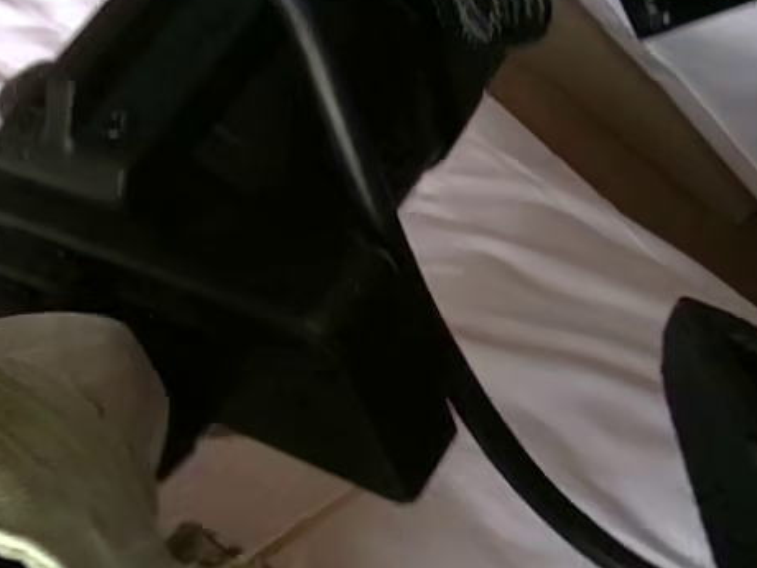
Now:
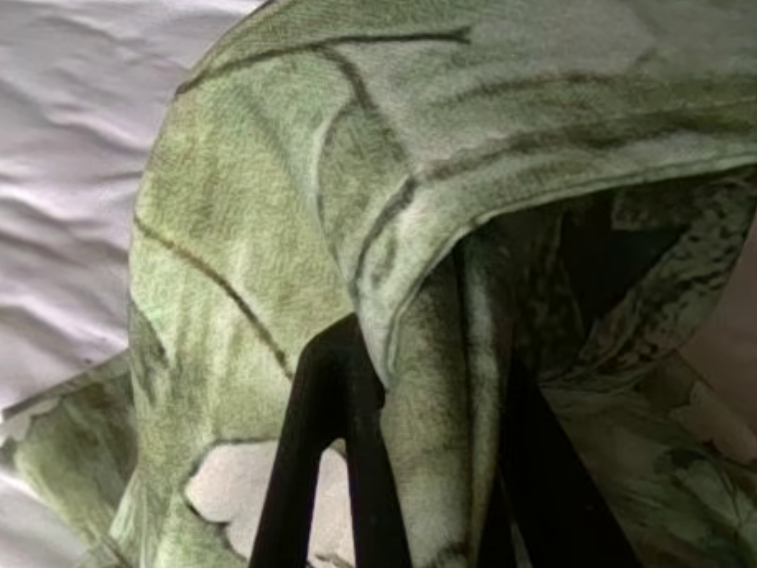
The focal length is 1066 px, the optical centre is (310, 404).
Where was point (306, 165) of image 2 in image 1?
moved
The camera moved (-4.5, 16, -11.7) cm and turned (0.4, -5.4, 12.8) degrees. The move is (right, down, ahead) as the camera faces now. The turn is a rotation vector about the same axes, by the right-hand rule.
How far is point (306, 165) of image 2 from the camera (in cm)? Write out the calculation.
Same point in image 1: it moved, so can't triangulate
Estimated depth ≈ 11.0 cm
